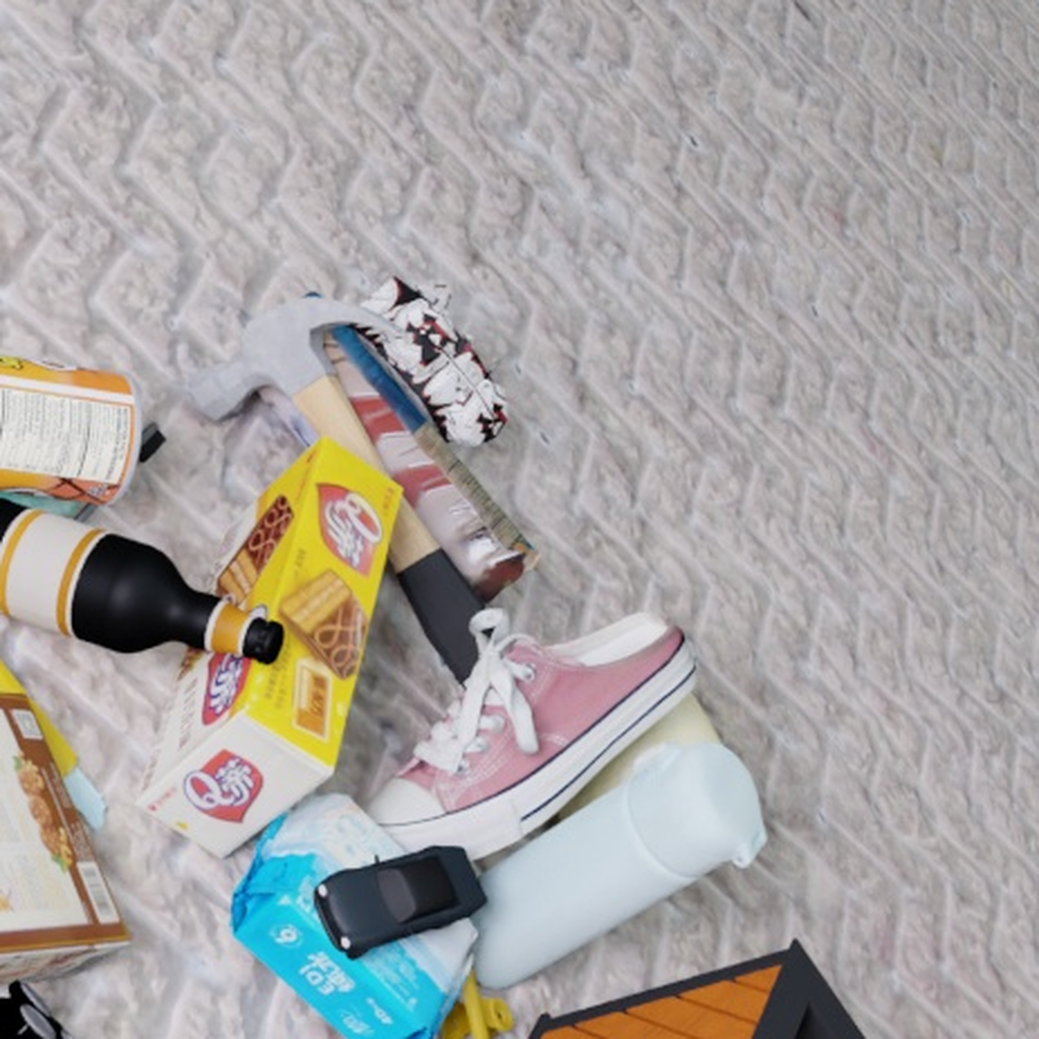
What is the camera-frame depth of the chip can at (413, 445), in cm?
133.0
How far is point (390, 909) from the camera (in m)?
1.059
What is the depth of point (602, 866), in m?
1.111
